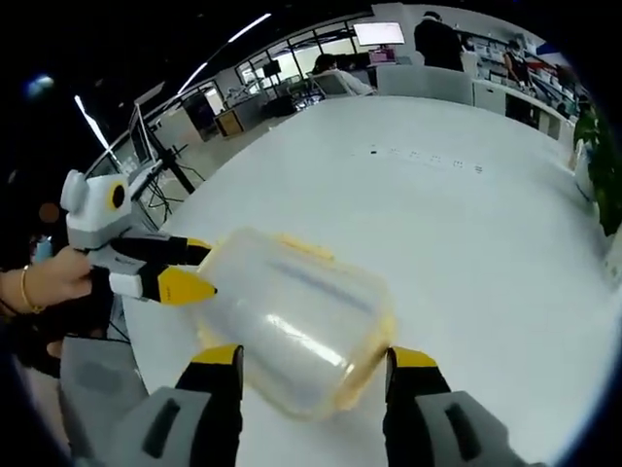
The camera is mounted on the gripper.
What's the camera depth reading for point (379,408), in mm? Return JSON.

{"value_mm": 129}

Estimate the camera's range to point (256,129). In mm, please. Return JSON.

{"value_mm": 3749}

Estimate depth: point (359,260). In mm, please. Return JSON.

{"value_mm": 229}

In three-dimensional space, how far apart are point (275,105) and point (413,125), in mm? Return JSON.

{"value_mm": 4692}

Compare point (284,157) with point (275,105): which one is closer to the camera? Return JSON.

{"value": "point (284,157)"}

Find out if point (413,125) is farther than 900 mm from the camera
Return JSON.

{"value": false}

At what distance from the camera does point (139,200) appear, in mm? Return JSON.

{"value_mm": 716}

